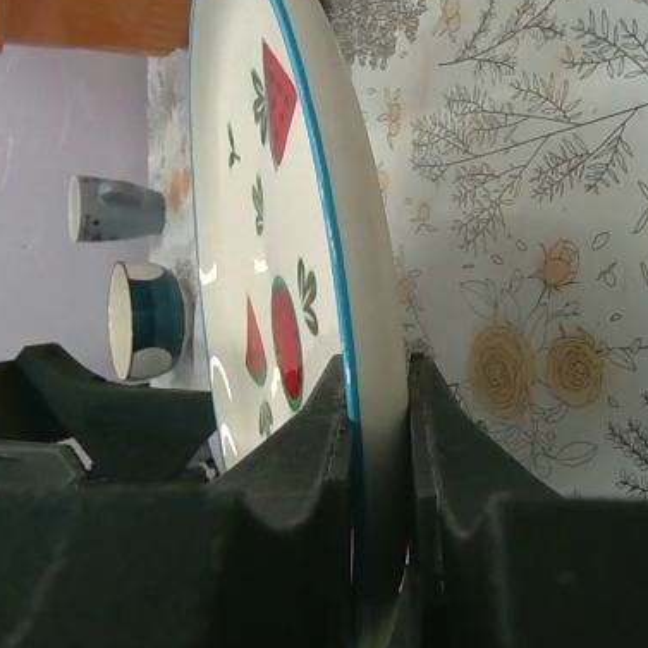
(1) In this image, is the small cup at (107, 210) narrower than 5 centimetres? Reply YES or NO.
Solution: NO
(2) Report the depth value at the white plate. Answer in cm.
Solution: Around 19.8 centimetres
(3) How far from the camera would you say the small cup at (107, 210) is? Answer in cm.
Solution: Around 68.2 centimetres
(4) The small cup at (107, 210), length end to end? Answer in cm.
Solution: Around 9.3 centimetres
